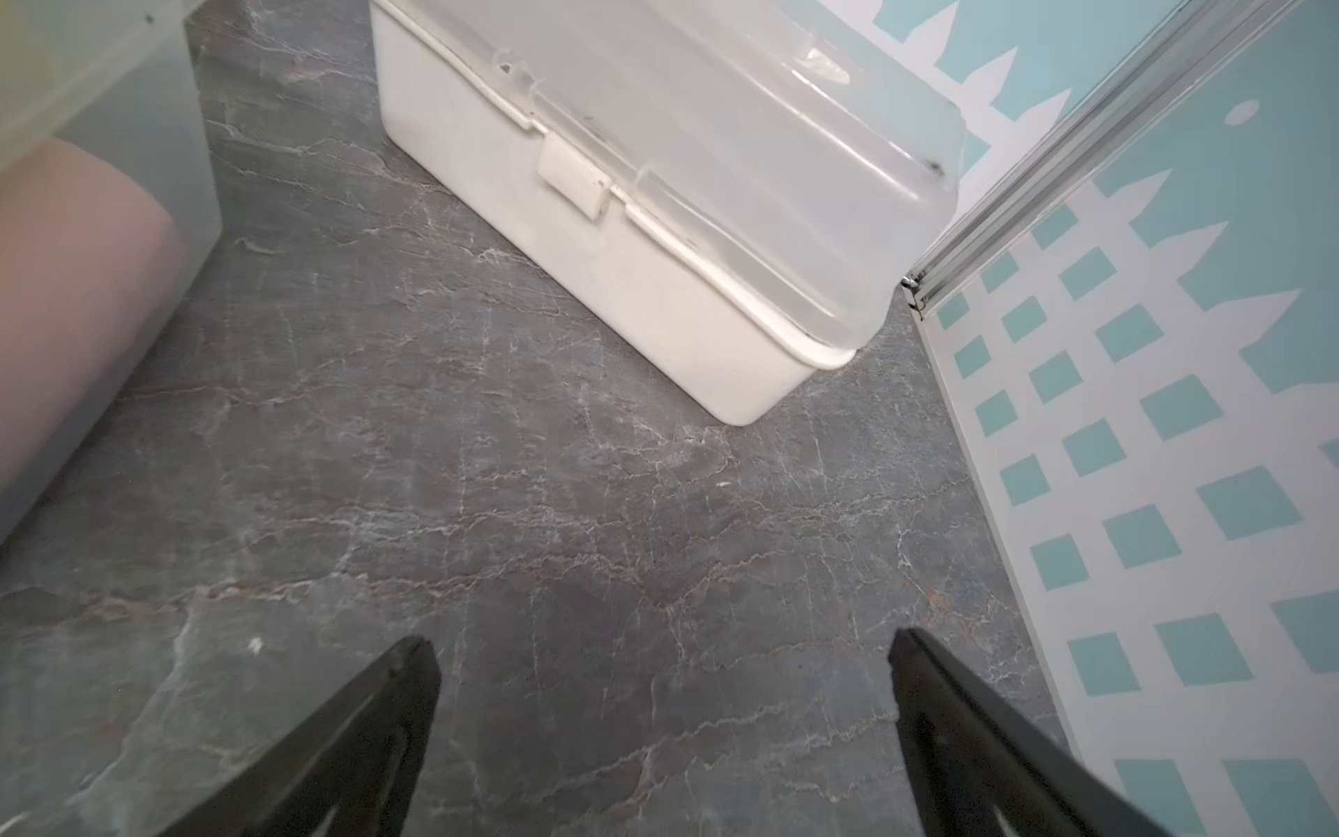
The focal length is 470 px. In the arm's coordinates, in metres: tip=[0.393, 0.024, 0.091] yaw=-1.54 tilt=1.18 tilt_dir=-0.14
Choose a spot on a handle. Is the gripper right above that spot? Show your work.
Handle: at (574, 176)
Going straight down, the gripper lands at: (563, 725)
Gap right in the image ≈ -0.039 m (measured parallel to the ground, though from here the point appears right of the landing spot)
Gap up in the image ≈ 0.171 m
Image right, in the arm's axes = (cos(yaw), sin(yaw)) = (cos(-1.54), sin(-1.54)) = (0.031, -1.000)
Image up, in the arm's axes = (-sin(yaw), cos(yaw)) = (1.000, 0.031)
Move = gap right × image right + gap up × image up = -0.039 × (0.031, -1.000) + 0.171 × (1.000, 0.031) = (0.170, 0.044) m
New position = tip + move = (0.393, 0.024) + (0.170, 0.044) = (0.563, 0.068) m
Distance to move = √(0.170² + 0.044²) = 0.176 m
Lined up (within 0.02 m)? 0.176 ≥ 0.02, so no
